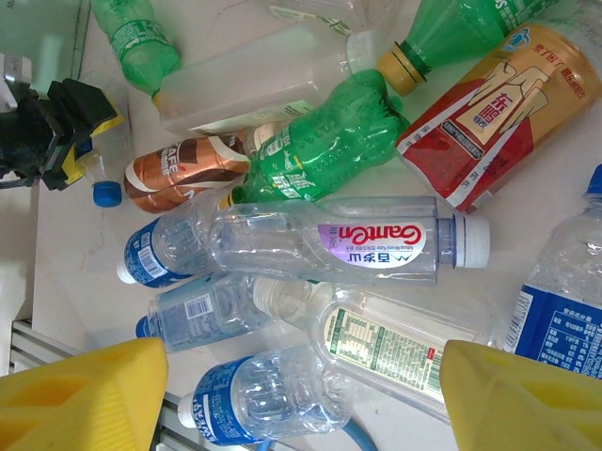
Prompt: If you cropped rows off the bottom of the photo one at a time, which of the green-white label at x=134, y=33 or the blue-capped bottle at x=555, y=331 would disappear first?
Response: The blue-capped bottle.

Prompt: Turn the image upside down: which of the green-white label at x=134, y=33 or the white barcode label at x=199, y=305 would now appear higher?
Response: The white barcode label.

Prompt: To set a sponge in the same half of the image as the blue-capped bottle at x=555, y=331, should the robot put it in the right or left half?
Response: Right.

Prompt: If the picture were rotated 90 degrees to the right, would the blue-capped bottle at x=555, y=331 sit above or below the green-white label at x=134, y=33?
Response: Below.

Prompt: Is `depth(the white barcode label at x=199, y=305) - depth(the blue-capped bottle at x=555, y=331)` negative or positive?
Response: Positive.

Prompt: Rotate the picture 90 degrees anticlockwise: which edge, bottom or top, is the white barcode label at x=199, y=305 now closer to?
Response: Bottom.

